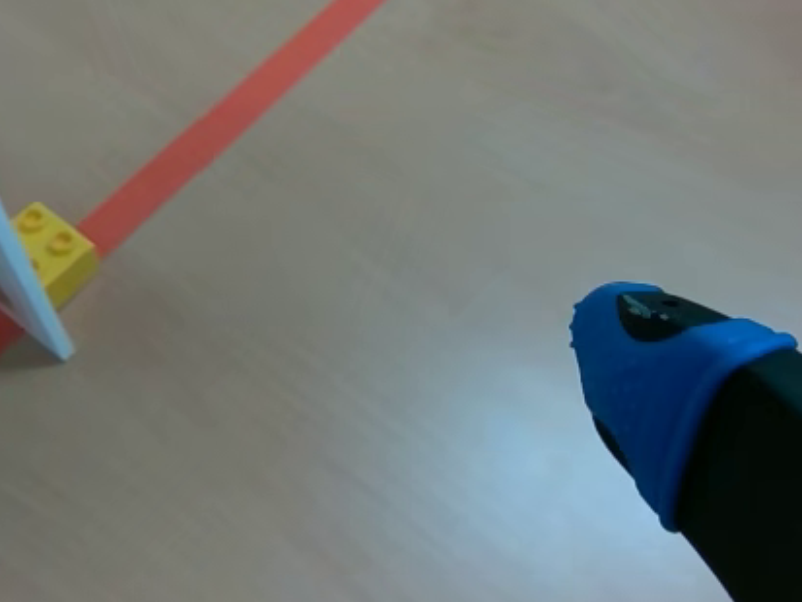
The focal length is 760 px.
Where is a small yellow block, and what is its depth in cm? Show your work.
Pixel: (63, 255)
Edges: (33, 202), (80, 287)
Size in pixels = sqrt((80 - 33)**2 + (287 - 202)**2) = 97 px
Actual size ~ 3.8 cm
Distance from the camera = focal length * actual size / size in pixels = 760 * 3.8 / 97 = 29.8 cm
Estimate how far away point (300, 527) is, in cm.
27.4
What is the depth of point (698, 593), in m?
0.272
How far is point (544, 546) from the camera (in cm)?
27.7
